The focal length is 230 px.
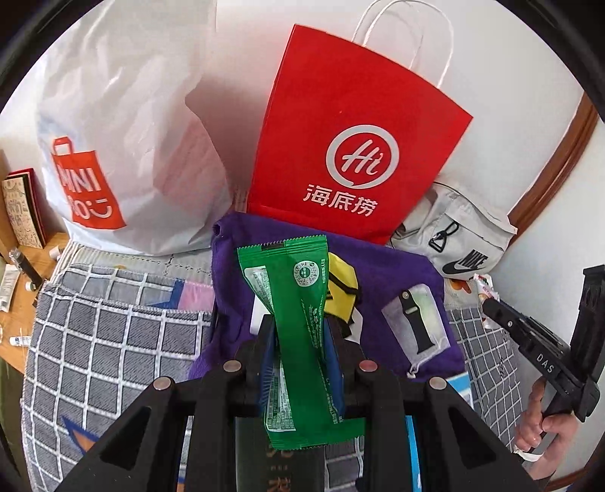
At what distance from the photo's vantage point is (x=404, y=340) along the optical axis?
11.05 inches

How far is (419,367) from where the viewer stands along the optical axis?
0.867ft

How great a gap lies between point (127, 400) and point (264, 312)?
0.583 ft

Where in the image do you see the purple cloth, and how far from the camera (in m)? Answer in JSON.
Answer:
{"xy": [393, 272], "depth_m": 0.358}

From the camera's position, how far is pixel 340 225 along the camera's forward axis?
319 millimetres

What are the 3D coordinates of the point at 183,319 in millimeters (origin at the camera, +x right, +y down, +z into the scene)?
(-124, 61, 225)

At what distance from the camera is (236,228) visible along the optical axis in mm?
271

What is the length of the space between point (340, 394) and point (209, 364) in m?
0.145

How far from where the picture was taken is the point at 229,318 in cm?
22.5

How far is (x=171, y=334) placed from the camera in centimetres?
21.1

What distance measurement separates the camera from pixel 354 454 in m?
0.188

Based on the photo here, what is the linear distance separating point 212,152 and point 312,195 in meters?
0.129

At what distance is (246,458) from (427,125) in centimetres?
35.2

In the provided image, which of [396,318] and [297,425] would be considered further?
[396,318]

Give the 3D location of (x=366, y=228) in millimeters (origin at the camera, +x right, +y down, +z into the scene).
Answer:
(99, -50, 325)

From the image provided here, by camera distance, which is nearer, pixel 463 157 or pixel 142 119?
pixel 142 119

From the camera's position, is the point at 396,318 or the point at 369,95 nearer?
the point at 369,95

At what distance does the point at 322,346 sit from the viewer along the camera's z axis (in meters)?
0.103
